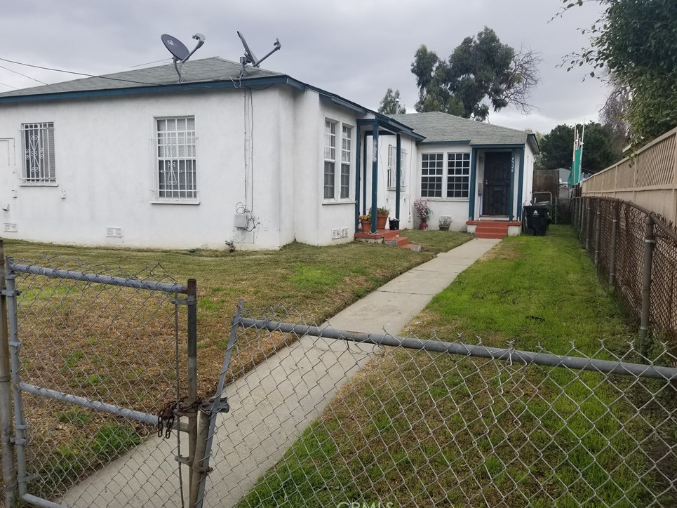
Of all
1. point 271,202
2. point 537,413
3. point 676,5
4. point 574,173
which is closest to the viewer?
point 537,413

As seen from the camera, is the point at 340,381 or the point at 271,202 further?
the point at 271,202

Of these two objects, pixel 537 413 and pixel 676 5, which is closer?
pixel 537 413

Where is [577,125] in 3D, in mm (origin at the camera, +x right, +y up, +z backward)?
(16909, 9052, -38736)

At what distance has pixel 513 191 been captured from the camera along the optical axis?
19.1m

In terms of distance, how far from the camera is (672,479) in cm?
311

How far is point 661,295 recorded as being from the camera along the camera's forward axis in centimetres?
479

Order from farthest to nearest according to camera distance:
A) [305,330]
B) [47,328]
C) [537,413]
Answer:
[47,328], [537,413], [305,330]

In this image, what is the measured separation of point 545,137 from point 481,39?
1289cm

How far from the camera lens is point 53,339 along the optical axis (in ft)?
16.8

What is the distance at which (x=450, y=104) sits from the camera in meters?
36.0

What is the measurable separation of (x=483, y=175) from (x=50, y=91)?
14014mm

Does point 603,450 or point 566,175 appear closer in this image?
point 603,450

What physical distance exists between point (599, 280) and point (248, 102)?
746 cm

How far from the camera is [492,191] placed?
1995cm

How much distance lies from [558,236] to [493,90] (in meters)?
22.5

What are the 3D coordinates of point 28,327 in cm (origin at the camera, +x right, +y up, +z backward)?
(-306, -72, -540)

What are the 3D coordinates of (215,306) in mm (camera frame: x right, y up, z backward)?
(-1455, -627, -6490)

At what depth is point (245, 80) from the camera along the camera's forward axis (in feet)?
36.0

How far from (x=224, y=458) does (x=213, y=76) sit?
32.7 feet

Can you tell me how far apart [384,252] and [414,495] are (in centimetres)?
890

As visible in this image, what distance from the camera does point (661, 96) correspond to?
24.2 feet

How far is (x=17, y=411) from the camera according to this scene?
2850 mm
